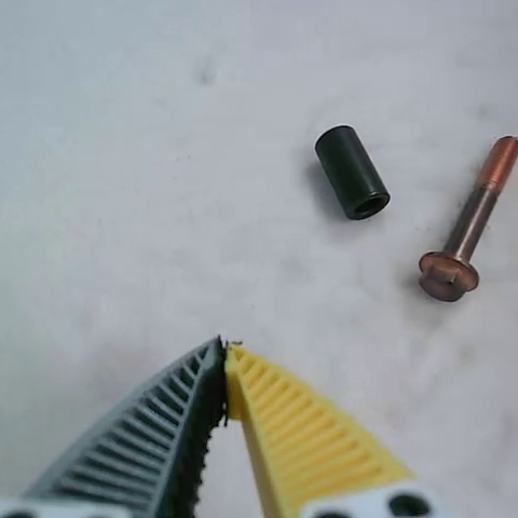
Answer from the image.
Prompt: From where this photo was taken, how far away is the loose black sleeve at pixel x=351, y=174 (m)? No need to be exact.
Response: ~0.19 m

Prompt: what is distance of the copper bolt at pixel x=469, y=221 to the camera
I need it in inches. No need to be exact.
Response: ~7 in

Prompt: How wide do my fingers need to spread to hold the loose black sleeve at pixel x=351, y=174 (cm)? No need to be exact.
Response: ~2 cm

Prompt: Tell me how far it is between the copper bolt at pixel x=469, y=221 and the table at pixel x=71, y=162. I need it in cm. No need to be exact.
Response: ~17 cm

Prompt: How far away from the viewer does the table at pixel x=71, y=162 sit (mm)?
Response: ~228 mm

